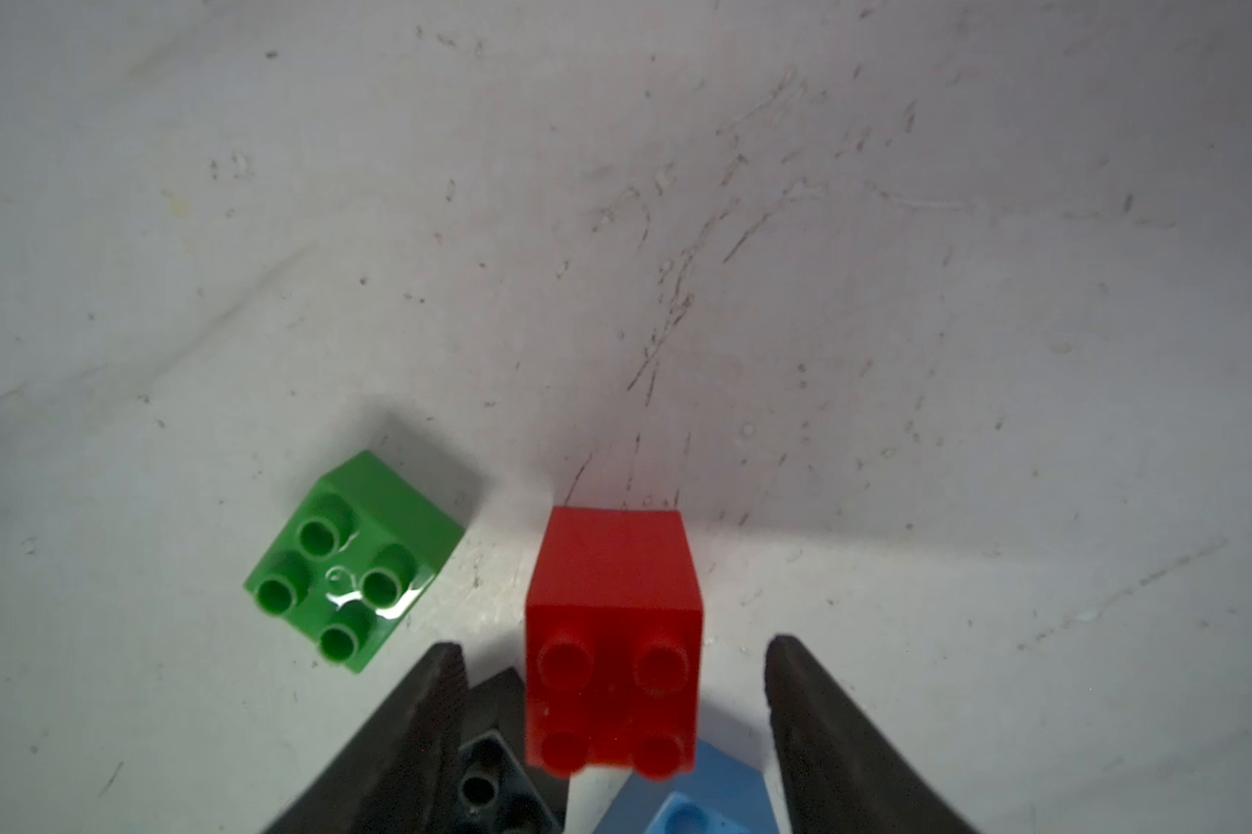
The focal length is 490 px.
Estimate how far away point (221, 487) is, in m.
0.13
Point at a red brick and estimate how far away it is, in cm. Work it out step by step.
Pixel: (612, 642)
Endpoints: (525, 641), (701, 644)
Apparent size = √((701 - 525)² + (644 - 641)²) = 176 px
Physical size ≈ 3.1 cm
Depth = focal length · physical size / apparent size = 490 · 3.1 / 176 = 8.6 cm
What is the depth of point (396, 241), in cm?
11.5
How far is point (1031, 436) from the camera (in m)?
0.12
